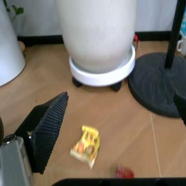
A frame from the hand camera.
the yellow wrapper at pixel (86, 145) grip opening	8.8 centimeters.
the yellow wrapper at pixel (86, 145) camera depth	50.0 centimeters.
